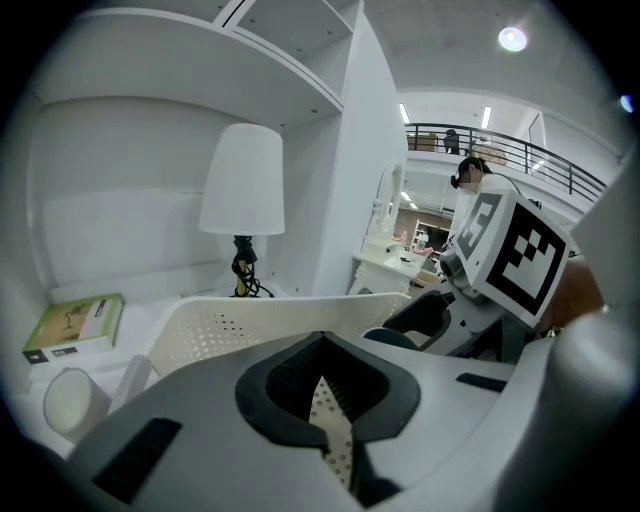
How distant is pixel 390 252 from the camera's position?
132.6 cm

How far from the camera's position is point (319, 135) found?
0.313 meters

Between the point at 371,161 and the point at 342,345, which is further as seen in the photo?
the point at 371,161

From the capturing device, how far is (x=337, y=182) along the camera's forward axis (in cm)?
32.6

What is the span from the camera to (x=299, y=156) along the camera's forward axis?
0.366m

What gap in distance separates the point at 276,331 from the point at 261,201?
0.631ft

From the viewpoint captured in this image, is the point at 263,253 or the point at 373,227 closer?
the point at 263,253

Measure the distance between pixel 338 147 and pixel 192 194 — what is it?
380 mm

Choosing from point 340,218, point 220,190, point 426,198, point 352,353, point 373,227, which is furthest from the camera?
point 426,198

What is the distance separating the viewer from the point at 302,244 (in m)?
0.397

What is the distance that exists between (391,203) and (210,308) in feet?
5.750

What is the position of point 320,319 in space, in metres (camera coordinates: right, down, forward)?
(0.001, 0.090, 0.213)

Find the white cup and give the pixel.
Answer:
[72,400]

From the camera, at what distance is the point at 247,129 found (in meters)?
0.173

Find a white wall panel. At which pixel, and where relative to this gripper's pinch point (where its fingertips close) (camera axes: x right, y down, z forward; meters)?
[359,150], offset (0.217, -0.664, 0.622)

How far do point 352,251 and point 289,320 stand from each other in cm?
91.7

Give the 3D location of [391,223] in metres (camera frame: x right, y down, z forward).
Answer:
(0.777, -0.379, 1.521)

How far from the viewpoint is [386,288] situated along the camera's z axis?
1.005m

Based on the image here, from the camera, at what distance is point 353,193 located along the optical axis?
824 millimetres
